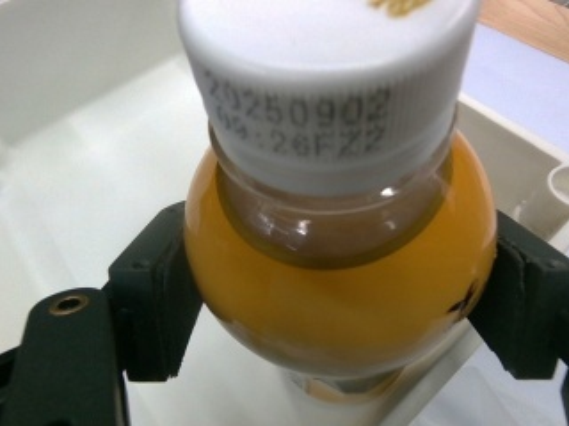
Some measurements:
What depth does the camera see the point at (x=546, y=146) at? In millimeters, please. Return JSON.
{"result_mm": 129}
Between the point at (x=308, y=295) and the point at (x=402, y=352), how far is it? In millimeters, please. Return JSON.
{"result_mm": 20}
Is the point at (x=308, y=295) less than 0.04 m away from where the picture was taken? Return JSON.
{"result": false}
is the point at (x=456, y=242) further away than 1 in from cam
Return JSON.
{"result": true}
